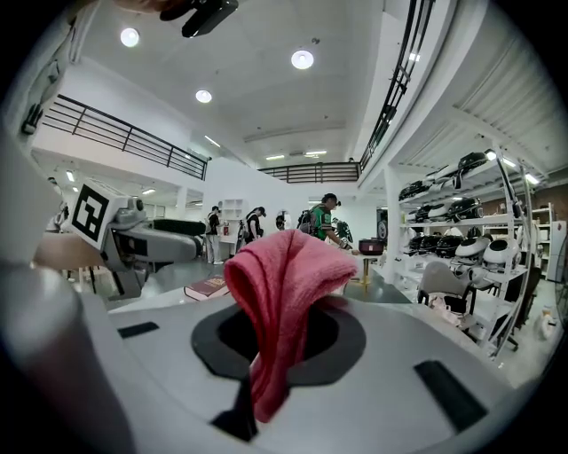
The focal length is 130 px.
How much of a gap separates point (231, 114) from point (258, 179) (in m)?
3.978

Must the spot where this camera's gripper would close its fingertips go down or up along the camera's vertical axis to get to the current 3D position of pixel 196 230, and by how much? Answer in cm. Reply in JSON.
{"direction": "up", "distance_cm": 3.8}

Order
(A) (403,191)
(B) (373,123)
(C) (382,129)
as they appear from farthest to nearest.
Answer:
(B) (373,123) → (C) (382,129) → (A) (403,191)

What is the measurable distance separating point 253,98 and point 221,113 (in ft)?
5.720

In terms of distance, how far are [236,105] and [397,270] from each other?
24.081 ft

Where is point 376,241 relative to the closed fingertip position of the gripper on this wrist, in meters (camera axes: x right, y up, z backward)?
(1.264, -0.213, -1.470)

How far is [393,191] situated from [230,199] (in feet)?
13.920

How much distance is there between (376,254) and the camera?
5.076ft

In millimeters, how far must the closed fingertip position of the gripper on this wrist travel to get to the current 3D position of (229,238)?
4039

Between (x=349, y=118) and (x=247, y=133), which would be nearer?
(x=349, y=118)

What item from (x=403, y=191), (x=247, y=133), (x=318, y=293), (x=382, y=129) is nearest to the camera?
(x=318, y=293)

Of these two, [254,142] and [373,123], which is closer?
[373,123]

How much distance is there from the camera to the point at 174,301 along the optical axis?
0.431m

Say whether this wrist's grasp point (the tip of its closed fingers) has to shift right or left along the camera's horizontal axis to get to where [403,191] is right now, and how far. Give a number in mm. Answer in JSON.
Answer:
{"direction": "right", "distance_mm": 2041}

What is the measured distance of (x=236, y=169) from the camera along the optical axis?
4129 millimetres

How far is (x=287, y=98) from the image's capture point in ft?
13.369

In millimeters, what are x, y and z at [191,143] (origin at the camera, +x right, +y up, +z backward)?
(-4633, 3980, -5417)

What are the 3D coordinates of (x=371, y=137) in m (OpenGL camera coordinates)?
(2.482, 2.363, -2.999)

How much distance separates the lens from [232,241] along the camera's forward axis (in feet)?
12.215

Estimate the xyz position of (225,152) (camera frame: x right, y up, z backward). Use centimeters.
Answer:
(-336.3, 411.5, -703.0)

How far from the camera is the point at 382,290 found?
1928 millimetres

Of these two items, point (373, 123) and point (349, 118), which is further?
point (349, 118)

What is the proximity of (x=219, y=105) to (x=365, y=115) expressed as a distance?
18.524ft

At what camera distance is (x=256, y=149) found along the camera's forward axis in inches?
295.94

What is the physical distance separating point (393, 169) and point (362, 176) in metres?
1.591

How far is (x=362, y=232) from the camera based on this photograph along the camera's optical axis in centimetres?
517.1

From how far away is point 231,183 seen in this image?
4155mm
